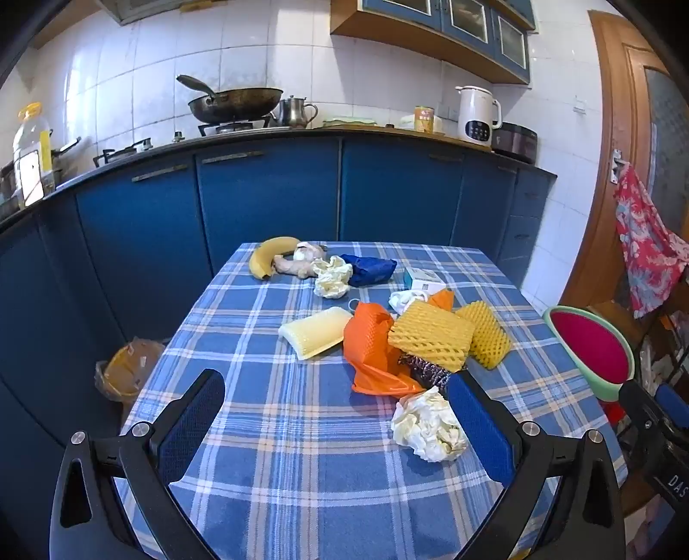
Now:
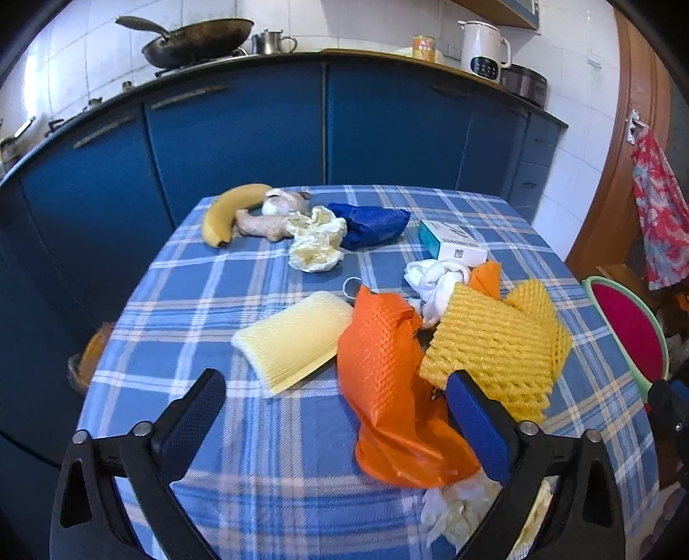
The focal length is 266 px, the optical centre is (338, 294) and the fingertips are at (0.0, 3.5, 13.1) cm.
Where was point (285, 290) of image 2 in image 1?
[311, 308]
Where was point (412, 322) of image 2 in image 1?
[388, 322]
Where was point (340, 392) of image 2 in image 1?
[344, 363]
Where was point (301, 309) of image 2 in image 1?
[322, 315]
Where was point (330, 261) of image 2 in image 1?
[341, 290]
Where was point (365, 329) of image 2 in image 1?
[359, 321]
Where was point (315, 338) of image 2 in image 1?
[330, 331]
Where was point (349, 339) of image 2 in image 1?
[351, 326]
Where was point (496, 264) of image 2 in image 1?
[449, 292]
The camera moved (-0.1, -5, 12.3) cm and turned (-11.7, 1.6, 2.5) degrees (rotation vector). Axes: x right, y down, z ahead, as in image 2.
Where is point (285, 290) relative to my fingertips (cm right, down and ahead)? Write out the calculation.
In image 1: (311, 308)
Lens distortion: small
Corrected for the turn = (311, 308) rotated by (11.7, -1.6, -2.5) degrees = (303, 255)
Parallax in y = 255 − 290 = -35 px
Pixels from centre = 255 − 294 = -39 px
Depth = (focal length × move down − pixels from centre × move ahead) / parallax = (266 × (-5) − (-39) × 12.3) / (-35) = (-1330 − (-479.7)) / (-35) = -850.3 / (-35) = 24.3 cm
Right of the camera = (x − centre x) × depth / focal length = (285 − 338) × 24.3 / 266 = -4.8 cm
Down from the camera = (y − centre y) × depth / focal length = (290 − 294) × 24.3 / 266 = -0.4 cm
Offset = (right, down, depth) − fingertips = (-4.8, -0.4, 24.3) − (0.0, 3.5, 13.1) = (-4.8, -3.9, 11.2) cm
Would closing now pinch that exact spot? no
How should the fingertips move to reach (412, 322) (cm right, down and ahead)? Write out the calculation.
In image 1: (388, 322)
Lens distortion: small
Corrected for the turn = (388, 322) rotated by (11.7, -1.6, -2.5) degrees = (380, 265)
Parallax in y = 265 − 322 = -57 px
Pixels from centre = 265 − 294 = -29 px
Depth = (focal length × move down − pixels from centre × move ahead) / parallax = (266 × (-5) − (-29) × 12.3) / (-57) = (-1330 − (-356.7)) / (-57) = -973.3 / (-57) = 17.1 cm
Right of the camera ≈ 4.9 cm
Down from the camera ≈ 1.9 cm
Offset = (right, down, depth) − fingertips = (4.9, 1.9, 17.1) − (0.0, 3.5, 13.1) = (4.9, -1.6, 4.0) cm
Would closing now pinch that exact spot? no
